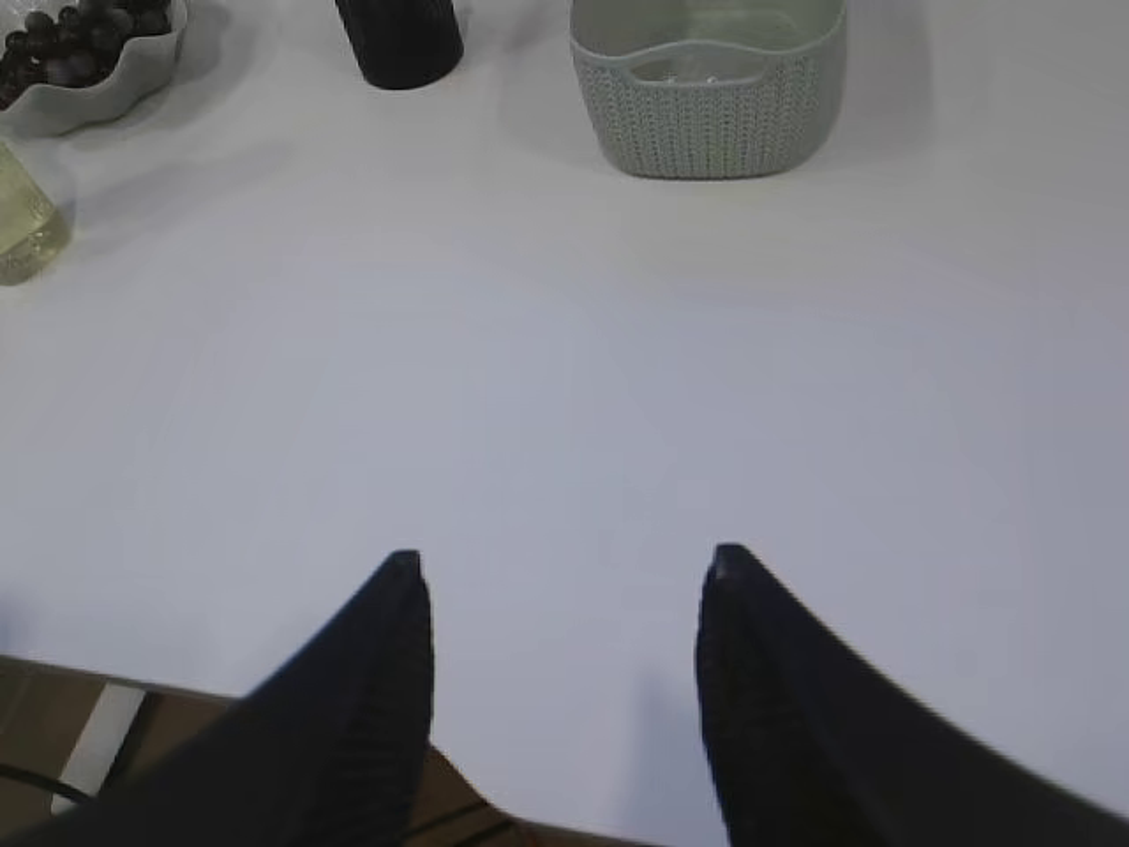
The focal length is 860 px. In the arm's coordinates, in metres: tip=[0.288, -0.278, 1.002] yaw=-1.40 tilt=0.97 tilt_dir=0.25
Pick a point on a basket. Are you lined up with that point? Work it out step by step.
Basket: at (715, 80)
Where the gripper would land if lowered vertically: (630, 785)
Gap right in the picture ≈ 0.066 m
Gap up in the picture ≈ 0.328 m
Picture right, in the arm's axes = (cos(yaw), sin(yaw)) = (cos(-1.40), sin(-1.40)) = (0.170, -0.985)
Picture up, in the arm's axes = (-sin(yaw), cos(yaw)) = (0.985, 0.170)
Move = gap right * picture right + gap up * picture up = 0.066 * (0.170, -0.985) + 0.328 * (0.985, 0.170) = (0.334, -0.009) m
Target = tip + move = (0.288, -0.278) + (0.334, -0.009) = (0.622, -0.287) m
Distance to move = sqrt(0.334^2 + (-0.009)^2) = 0.334 m
Lined up (within 0.02 m)? 0.334 >= 0.02, so no
